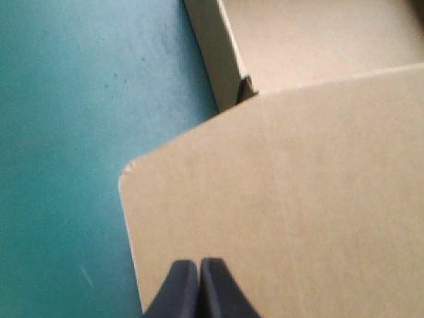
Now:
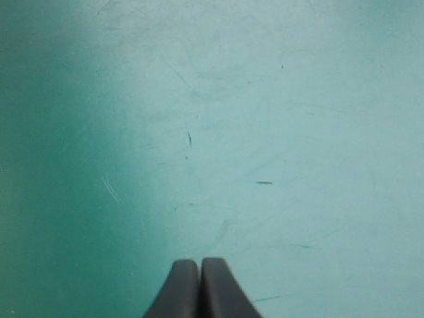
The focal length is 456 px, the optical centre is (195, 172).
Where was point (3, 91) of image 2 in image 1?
[0, 190]
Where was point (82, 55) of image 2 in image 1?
[64, 159]
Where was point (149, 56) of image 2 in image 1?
[117, 160]
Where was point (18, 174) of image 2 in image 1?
[13, 260]
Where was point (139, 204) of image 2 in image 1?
[107, 284]
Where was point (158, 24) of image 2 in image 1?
[125, 131]
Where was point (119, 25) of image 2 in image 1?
[94, 132]
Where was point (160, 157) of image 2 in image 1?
[124, 246]
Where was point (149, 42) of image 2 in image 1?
[117, 148]
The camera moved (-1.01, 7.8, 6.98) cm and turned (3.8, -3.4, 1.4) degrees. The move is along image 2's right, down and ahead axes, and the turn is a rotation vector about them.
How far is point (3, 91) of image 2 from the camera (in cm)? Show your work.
In image 1: (0, 190)
Lens distortion: small
Corrected for the turn = (0, 190) rotated by (-3.8, 3.4, -1.4) degrees = (31, 224)
Shift in y = 224 - 91 = 133 px
Pixels from centre = 224 - 172 = 52 px
Depth = (focal length * move down - pixels from centre * move ahead) / shift = (456 * 7.8 - 52 * 6.98) / 133 = (3556.8 - 362.96) / 133 = 3193.84 / 133 = 24.0 cm
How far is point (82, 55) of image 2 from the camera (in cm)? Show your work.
In image 1: (64, 159)
Lens distortion: small
Corrected for the turn = (64, 159) rotated by (-3.8, 3.4, -1.4) degrees = (93, 192)
Shift in y = 192 - 55 = 137 px
Pixels from centre = 192 - 172 = 20 px
Depth = (focal length * move down - pixels from centre * move ahead) / shift = (456 * 7.8 - 20 * 6.98) / 137 = (3556.8 - 139.6) / 137 = 3417.2 / 137 = 24.9 cm
